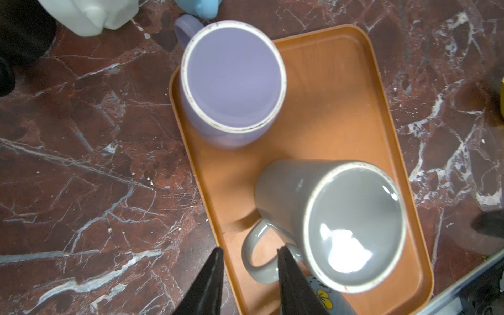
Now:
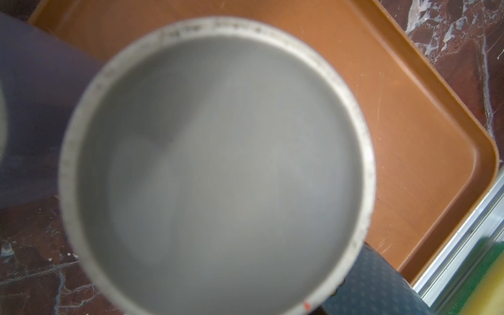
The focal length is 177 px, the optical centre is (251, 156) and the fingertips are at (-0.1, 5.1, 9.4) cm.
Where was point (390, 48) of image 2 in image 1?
[399, 186]
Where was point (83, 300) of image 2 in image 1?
[130, 219]
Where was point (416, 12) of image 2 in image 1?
[415, 173]
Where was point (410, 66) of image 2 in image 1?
[404, 200]
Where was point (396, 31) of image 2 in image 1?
[405, 177]
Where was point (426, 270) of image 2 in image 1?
out of view
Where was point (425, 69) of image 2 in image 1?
[411, 207]
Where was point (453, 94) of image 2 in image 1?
[421, 231]
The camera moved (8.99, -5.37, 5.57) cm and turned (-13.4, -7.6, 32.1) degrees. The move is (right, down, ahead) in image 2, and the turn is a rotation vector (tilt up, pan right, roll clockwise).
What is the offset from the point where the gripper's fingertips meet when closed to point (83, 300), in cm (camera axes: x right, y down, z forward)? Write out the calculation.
Match in image 1: (130, 219)
Lens distortion: small
With the camera's turn undone = (130, 219) rotated by (13.4, 7.6, -32.1) degrees = (202, 215)
Shift in x = 202 - 83 = 119 px
Pixels from centre = 202 - 251 = -49 px
Depth = (focal length * move right - pixels from centre * move ahead) / shift = (177 * 8.99 - (-49) * 5.57) / 119 = (1591.23 - (-272.93)) / 119 = 1864.16 / 119 = 15.7 cm
Right of the camera ≈ -14.9 cm
Down from the camera ≈ 12.0 cm
Offset = (right, down, depth) - fingertips = (-14.9, 12.0, 15.7) - (-0.1, 5.1, 9.4) = (-14.8, 6.9, 6.3) cm
Between the fingers? no
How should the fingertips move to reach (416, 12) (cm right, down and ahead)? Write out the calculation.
Match in image 1: (415, 173)
Lens distortion: small
With the camera's turn undone = (415, 173) rotated by (13.4, 7.6, -32.1) degrees = (446, 14)
Shift in x = 446 - 416 = 30 px
Pixels from centre = 446 - 251 = 195 px
Depth = (focal length * move right - pixels from centre * move ahead) / shift = (177 * 8.99 - 195 * 5.57) / 30 = (1591.23 - 1086.15) / 30 = 505.08 / 30 = 16.8 cm
Right of the camera ≈ 15.8 cm
Down from the camera ≈ -12.9 cm
Offset = (right, down, depth) - fingertips = (15.8, -12.9, 16.8) - (-0.1, 5.1, 9.4) = (15.9, -18.0, 7.4) cm
Between the fingers? no
